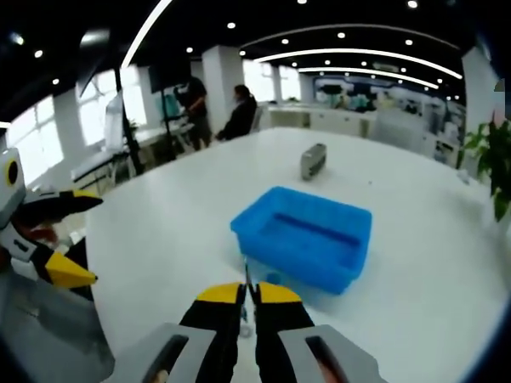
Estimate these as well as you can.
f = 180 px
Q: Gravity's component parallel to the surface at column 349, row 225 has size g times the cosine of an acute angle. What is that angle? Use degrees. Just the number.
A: 8
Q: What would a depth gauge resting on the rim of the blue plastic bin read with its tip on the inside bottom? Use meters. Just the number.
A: 0.051
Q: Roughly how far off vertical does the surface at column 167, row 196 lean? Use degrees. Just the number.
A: 90
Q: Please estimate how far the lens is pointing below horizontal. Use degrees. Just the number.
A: 29
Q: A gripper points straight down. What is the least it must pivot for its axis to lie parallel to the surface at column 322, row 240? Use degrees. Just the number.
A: 88
